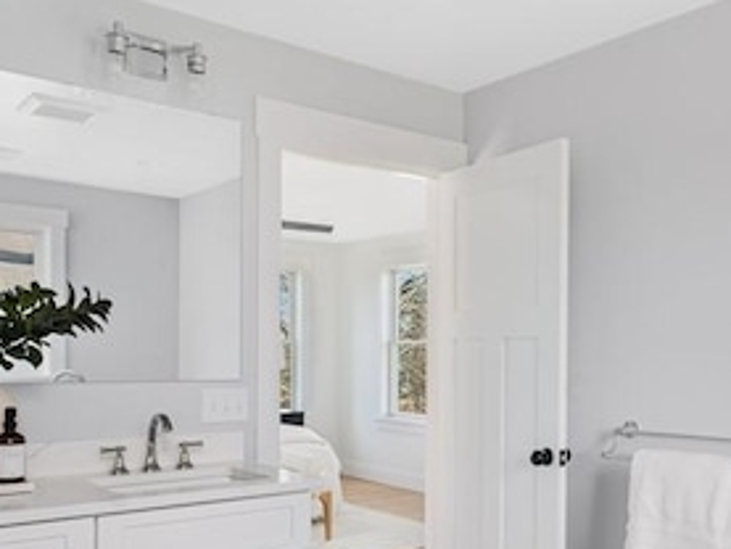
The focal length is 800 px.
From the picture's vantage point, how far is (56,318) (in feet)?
8.48

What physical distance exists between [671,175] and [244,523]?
1785 mm

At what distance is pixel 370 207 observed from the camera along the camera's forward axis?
6490mm

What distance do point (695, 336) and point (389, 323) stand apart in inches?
213

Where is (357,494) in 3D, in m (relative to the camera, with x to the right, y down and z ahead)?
(-0.04, 1.97, 7.10)

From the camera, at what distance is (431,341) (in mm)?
3421

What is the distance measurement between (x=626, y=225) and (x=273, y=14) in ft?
4.61

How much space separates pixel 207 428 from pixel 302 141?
1.10m

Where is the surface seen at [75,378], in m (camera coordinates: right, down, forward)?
(-0.88, 0.34, 2.66)

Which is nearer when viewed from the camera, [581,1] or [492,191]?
[581,1]

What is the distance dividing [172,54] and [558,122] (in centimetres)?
140

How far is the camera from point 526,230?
9.70 ft

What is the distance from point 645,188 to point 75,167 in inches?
73.4

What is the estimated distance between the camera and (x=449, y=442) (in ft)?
10.8

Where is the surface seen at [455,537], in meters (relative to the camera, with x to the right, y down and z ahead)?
(0.38, 1.10, 3.25)

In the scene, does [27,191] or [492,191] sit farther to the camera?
[492,191]

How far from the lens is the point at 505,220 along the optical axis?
307 cm

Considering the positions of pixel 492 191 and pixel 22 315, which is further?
pixel 492 191

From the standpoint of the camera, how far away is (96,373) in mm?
2689

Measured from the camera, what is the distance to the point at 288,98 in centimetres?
310

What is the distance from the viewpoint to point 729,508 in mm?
2196
